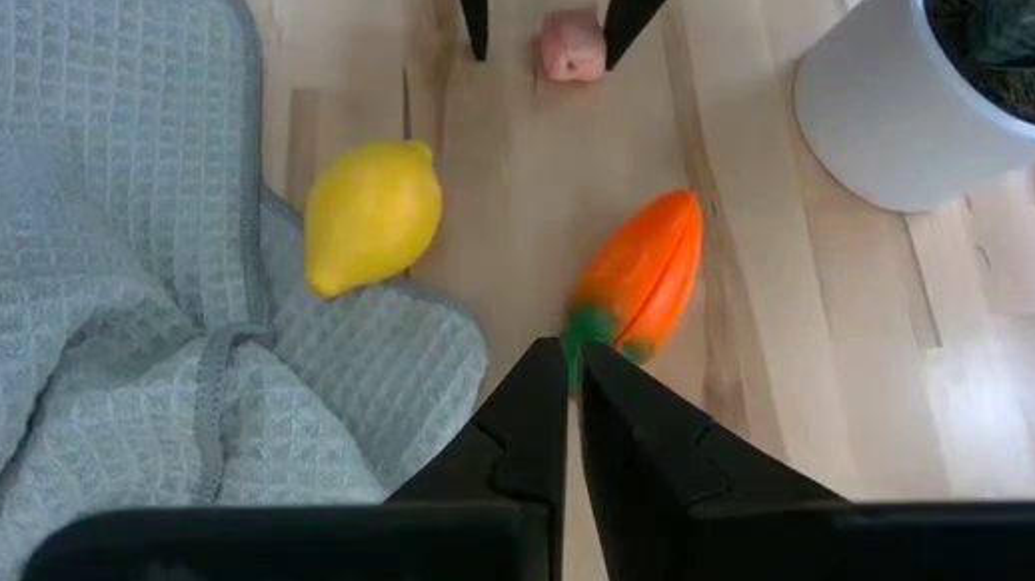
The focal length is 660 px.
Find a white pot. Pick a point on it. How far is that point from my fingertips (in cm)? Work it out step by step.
Where the fingertips would meet: pixel (588, 367), depth ≈ 10.9 cm
White pot: pixel (912, 136), depth ≈ 25.9 cm
Forward = object depth - fingertip depth = 25.9 - 10.9 = 15.0 cm
Right of the fingertips ≈ 14.4 cm
Down from the fingertips ≈ -6.6 cm
Straight-line distance = √(forward² + right² + down²) = √(15.0² + 14.4² + (-6.6)²) = 21.8 cm
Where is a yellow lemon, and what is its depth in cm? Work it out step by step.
Pixel: (374, 204)
Edges: (372, 142), (372, 282)
Apparent span = 282 - 142 = 140 px
Actual span ≈ 4.7 cm
Depth = focal length × actual span / apparent span = 660 × 4.7 / 140 = 22.2 cm
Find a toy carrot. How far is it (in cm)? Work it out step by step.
Pixel: (632, 290)
Edges: (588, 266), (679, 318)
Apparent span = √((679 - 588)² + (318 - 266)²) = 105 px
Actual span ≈ 3.6 cm
Depth = focal length × actual span / apparent span = 660 × 3.6 / 105 = 22.6 cm
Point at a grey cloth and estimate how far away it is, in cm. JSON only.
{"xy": [156, 380], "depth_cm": 15.9}
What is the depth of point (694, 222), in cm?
24.0
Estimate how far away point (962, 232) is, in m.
0.31
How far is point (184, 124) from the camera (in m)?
0.23
